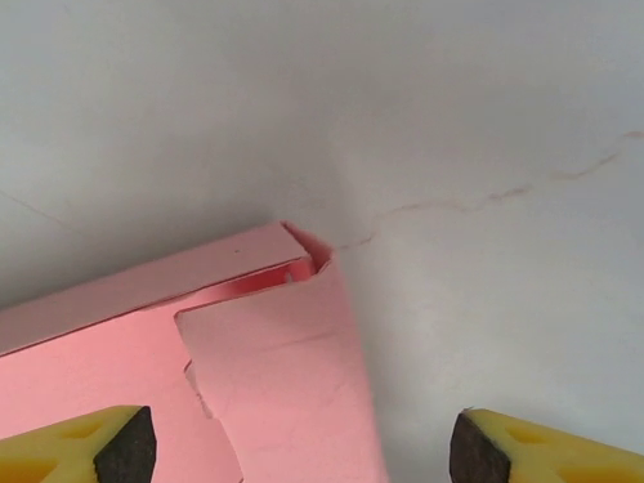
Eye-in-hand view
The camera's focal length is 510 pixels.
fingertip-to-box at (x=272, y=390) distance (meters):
0.04
